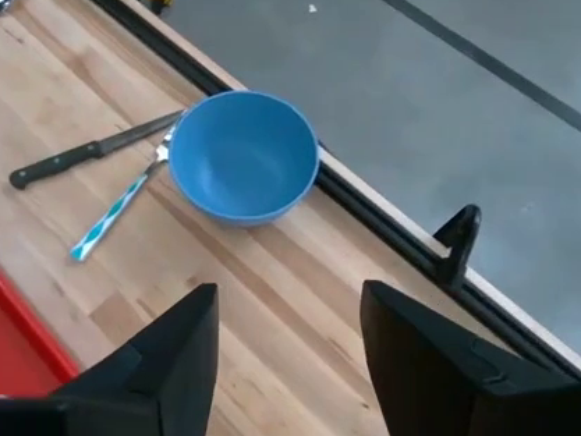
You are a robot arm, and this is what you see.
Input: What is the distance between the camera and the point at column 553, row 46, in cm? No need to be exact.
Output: It's 189 centimeters away.
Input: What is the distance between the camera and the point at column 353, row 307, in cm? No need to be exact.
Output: It's 47 centimeters away.
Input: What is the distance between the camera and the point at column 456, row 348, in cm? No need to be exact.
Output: It's 7 centimeters away.
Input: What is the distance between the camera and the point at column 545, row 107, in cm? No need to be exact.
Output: It's 175 centimeters away.
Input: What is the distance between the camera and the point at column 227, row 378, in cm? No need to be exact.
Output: It's 43 centimeters away.
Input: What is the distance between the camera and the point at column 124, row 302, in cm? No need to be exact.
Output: It's 44 centimeters away.
